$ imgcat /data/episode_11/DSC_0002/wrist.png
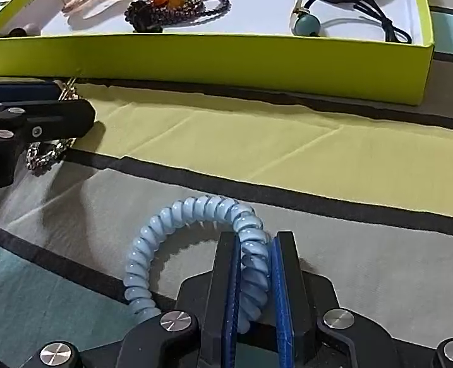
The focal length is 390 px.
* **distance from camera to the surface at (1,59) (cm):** 21.3
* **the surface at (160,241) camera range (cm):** 14.0
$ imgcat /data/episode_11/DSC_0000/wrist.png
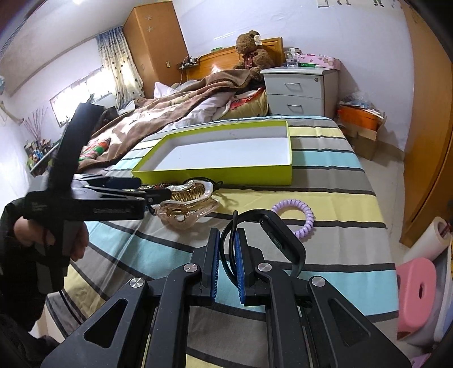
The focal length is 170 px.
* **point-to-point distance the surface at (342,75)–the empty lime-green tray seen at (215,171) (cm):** 130.0
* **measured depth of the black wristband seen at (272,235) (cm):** 12.2
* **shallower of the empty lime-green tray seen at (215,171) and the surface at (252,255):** surface at (252,255)
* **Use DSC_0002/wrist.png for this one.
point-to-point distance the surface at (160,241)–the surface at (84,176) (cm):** 5.3
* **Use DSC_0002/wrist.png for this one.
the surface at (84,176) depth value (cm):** 16.6
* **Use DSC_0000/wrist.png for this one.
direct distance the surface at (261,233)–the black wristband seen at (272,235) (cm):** 5.8
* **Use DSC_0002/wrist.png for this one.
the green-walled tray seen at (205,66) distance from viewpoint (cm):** 17.3
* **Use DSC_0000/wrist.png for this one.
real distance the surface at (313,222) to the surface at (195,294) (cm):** 15.0
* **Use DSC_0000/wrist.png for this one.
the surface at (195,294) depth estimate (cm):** 6.2
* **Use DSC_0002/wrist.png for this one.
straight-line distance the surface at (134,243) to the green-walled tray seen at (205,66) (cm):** 8.7
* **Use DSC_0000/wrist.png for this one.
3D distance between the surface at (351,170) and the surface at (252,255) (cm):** 22.1
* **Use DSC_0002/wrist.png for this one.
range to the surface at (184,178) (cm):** 15.6
